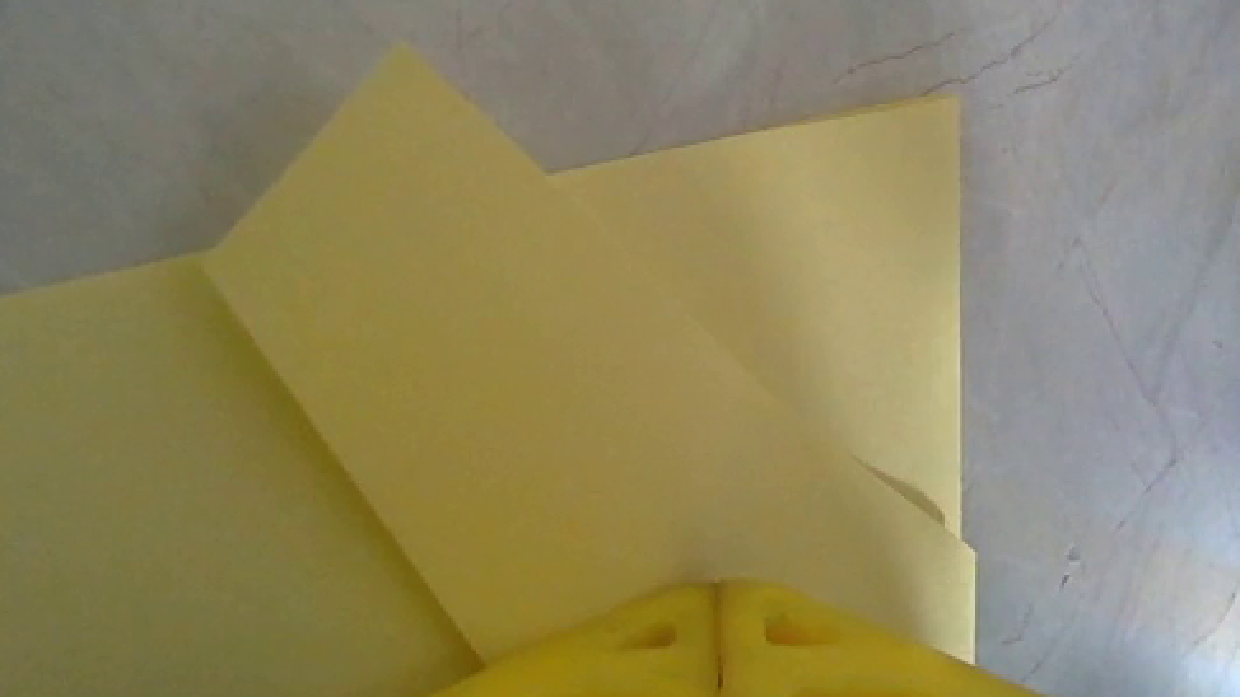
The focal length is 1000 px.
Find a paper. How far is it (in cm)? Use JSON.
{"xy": [546, 428], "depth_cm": 7.8}
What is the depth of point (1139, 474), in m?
0.16
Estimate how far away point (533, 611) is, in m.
0.08
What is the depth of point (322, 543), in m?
0.07
